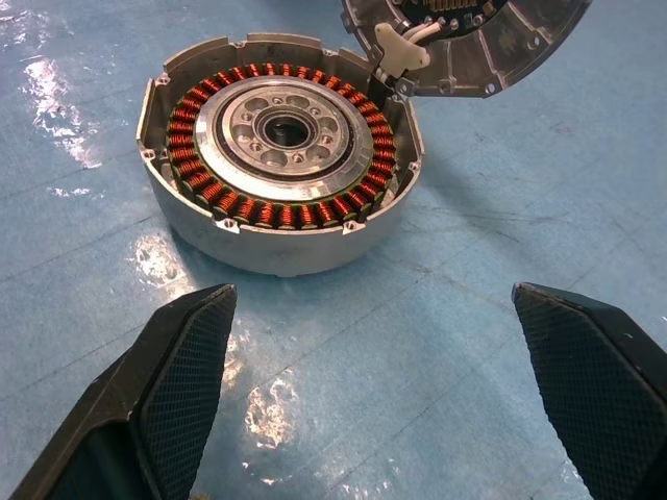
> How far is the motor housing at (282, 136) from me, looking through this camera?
15.4 cm
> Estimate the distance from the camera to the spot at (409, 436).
12.5 cm
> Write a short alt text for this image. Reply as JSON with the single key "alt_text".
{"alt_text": "Open round motor with copper coils on a blue surface, seen between two dark gripper fingers"}
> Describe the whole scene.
An open round metal motor with a ring of copper coils sits on a shiny blue surface, with a round metal cover tilted up beside it. Two dark gripper fingers with textured pads reach in from the bottom corners.
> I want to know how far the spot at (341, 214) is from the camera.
13.2 cm
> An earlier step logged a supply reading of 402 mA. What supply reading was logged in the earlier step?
The logged supply reading was 402 mA.
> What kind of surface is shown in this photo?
A shiny, scuffed blue surface
